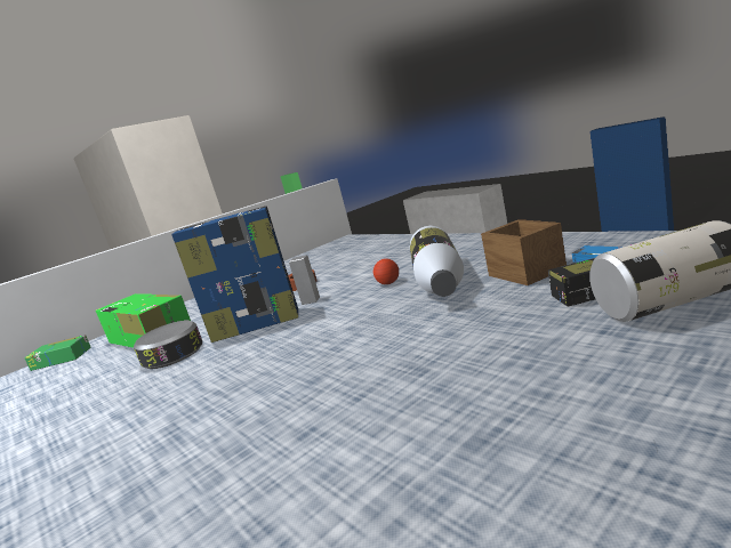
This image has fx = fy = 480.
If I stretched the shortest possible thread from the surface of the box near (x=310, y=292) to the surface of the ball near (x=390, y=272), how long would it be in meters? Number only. 0.092
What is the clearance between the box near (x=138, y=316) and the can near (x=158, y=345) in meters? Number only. 0.011
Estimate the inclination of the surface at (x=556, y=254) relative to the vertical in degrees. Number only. 0
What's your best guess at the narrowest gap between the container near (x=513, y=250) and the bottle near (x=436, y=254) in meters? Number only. 0.033
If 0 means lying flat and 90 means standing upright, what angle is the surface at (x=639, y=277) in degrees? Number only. 62
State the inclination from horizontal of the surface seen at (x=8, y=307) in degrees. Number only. 90
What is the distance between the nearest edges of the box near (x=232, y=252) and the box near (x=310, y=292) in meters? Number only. 0.015
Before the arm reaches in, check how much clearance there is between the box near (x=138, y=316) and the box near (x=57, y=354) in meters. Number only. 0.032
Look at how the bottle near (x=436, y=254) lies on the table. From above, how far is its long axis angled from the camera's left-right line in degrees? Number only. 87
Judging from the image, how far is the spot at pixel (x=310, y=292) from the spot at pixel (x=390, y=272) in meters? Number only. 0.127
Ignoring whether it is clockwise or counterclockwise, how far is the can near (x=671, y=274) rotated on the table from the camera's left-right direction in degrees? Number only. 9
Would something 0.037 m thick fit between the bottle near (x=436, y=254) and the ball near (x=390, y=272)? No
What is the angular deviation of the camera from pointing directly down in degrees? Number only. 75
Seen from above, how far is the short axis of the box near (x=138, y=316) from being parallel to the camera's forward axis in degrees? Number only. 39
